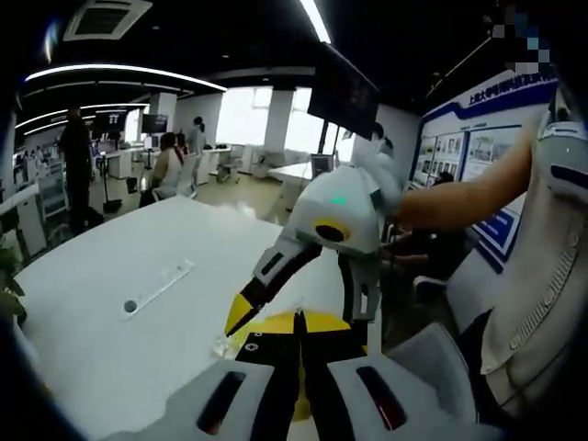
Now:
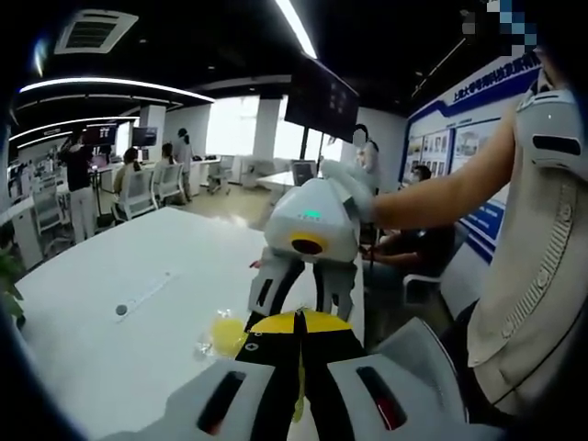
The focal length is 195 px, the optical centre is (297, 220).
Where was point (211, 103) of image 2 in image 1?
[223, 92]
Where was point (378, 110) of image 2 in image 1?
[392, 107]
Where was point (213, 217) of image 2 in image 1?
[221, 206]
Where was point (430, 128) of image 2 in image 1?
[444, 129]
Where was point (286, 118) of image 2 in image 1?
[308, 111]
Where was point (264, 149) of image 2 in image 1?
[275, 140]
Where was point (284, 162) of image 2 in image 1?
[295, 154]
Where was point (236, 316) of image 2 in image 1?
hidden
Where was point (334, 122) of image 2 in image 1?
[355, 117]
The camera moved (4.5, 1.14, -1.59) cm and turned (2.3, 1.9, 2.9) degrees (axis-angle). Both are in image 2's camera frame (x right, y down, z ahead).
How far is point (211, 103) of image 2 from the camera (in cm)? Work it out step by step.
In image 1: (223, 92)
Lens distortion: too large to triangulate
Depth by eye ~ 470.4 cm
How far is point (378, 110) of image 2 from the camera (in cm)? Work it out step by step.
In image 1: (392, 107)
Lens distortion: too large to triangulate
Depth by eye ~ 378.8 cm
